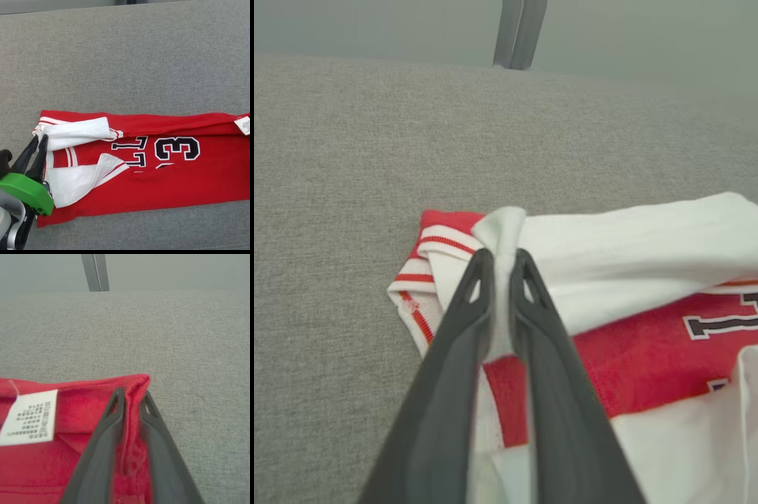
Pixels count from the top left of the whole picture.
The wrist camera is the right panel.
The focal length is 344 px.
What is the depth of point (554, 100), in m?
0.306
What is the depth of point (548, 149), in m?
0.250
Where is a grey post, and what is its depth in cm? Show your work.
Position in the image: (518, 30)
Endpoints: (498, 29), (538, 36)
Span in pixels = sqrt((538 - 498)^2 + (36 - 29)^2) = 41 px
Physical span: about 7.5 cm
Depth = focal length * physical span / span in pixels = 344 * 7.5 / 41 = 62.9 cm
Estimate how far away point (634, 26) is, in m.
0.632
